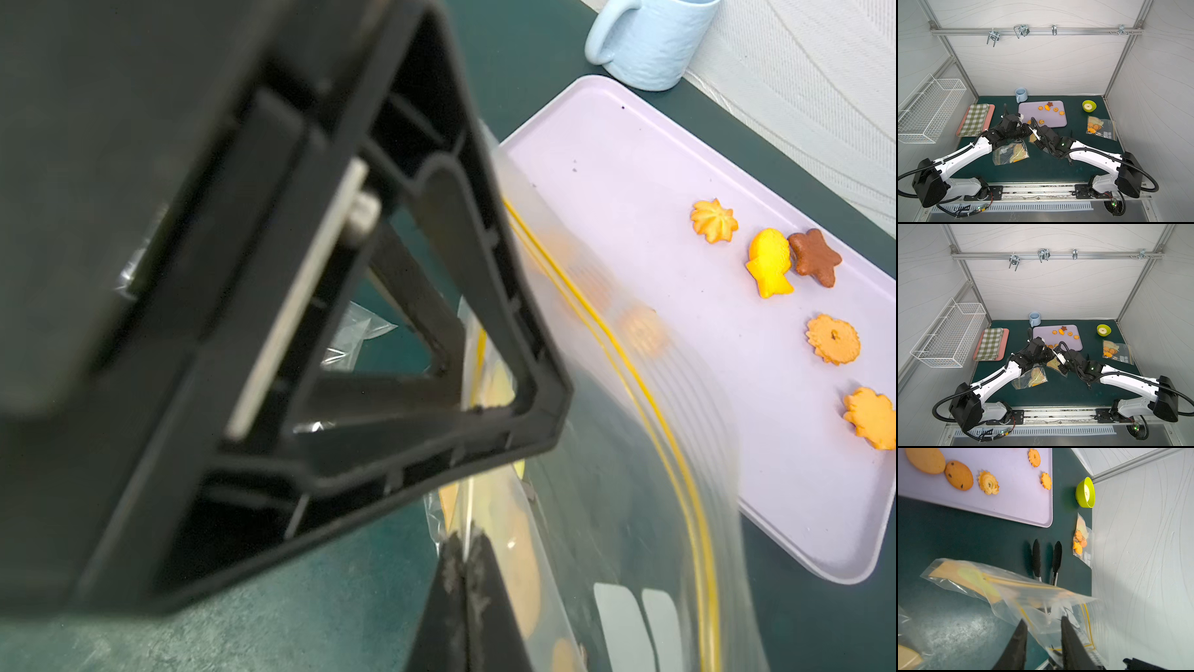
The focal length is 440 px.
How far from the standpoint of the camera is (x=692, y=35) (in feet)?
1.382

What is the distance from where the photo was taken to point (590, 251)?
368 millimetres

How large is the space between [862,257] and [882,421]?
159 millimetres

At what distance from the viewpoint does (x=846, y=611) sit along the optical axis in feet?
0.933

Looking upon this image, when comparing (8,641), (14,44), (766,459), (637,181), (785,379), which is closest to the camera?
(14,44)

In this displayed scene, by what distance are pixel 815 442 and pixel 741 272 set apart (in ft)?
0.458

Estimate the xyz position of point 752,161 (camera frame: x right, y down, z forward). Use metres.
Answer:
(0.323, -0.173, 0.448)

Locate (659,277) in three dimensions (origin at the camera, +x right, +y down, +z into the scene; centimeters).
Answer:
(18.0, -4.7, 36.8)

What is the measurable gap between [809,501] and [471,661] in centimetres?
35.2

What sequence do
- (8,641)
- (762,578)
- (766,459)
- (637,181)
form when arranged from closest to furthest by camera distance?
(8,641)
(762,578)
(766,459)
(637,181)

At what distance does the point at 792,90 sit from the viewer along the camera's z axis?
17.23 inches

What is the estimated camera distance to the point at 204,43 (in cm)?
4.1

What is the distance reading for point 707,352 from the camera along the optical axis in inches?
13.57

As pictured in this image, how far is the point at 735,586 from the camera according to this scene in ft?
0.921

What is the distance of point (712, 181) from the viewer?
424mm

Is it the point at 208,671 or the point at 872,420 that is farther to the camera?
the point at 872,420

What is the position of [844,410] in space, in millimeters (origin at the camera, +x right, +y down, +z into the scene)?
(312, 54, 339)

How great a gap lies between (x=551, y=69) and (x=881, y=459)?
1.435ft

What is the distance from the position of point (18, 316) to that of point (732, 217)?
47.0 centimetres

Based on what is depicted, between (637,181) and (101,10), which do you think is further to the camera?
(637,181)

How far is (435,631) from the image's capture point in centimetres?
7.3

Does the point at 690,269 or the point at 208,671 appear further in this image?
the point at 690,269

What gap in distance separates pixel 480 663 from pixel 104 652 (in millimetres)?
265
